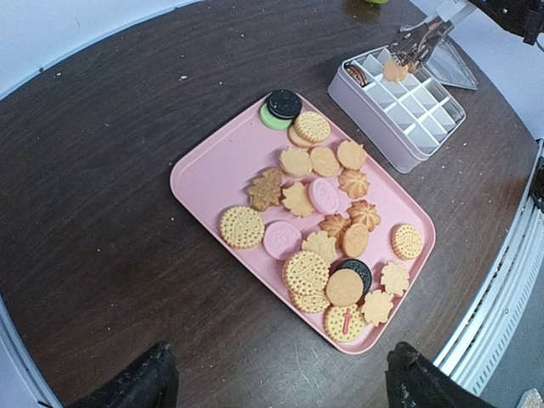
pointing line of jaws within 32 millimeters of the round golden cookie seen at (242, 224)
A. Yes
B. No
B
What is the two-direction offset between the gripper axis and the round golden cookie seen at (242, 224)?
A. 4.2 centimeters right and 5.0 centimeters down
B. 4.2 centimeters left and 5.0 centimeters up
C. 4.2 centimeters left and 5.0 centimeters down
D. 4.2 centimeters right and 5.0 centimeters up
C
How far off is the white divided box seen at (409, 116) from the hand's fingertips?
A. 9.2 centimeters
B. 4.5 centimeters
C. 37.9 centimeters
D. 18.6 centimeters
C
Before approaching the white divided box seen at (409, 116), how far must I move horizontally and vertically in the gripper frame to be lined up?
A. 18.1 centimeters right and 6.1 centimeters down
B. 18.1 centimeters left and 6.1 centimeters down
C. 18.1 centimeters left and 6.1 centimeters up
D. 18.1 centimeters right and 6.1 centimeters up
D
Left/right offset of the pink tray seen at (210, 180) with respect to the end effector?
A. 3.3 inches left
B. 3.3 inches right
A
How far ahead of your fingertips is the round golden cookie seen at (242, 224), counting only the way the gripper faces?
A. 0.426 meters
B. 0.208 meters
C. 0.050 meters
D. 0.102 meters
B
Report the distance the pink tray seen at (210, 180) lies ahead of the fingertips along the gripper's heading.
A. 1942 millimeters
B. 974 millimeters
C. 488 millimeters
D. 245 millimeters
D
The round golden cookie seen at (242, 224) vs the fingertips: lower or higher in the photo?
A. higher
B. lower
A
